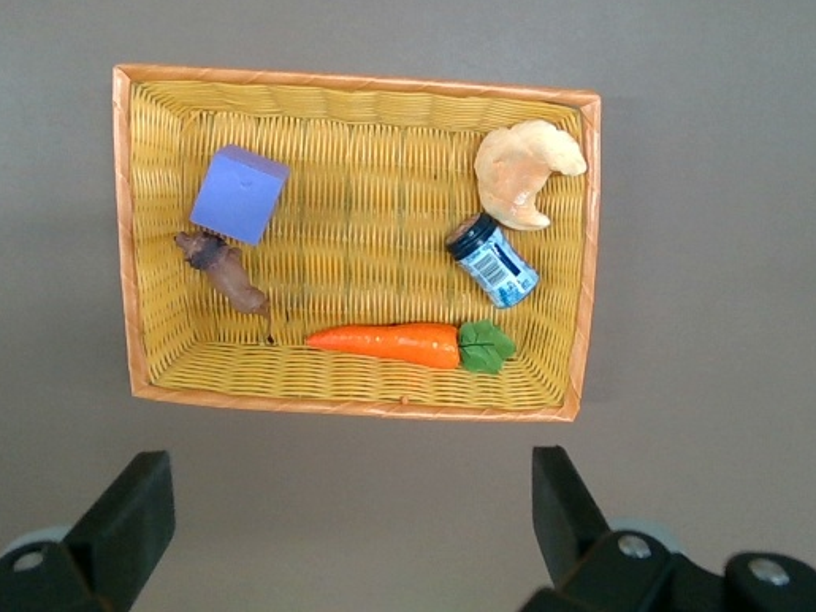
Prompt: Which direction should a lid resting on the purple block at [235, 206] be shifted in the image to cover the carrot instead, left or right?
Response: Right.

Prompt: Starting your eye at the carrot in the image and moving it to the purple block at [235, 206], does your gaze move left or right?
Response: Left.

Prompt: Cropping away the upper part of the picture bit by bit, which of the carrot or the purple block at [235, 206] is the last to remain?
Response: The carrot.

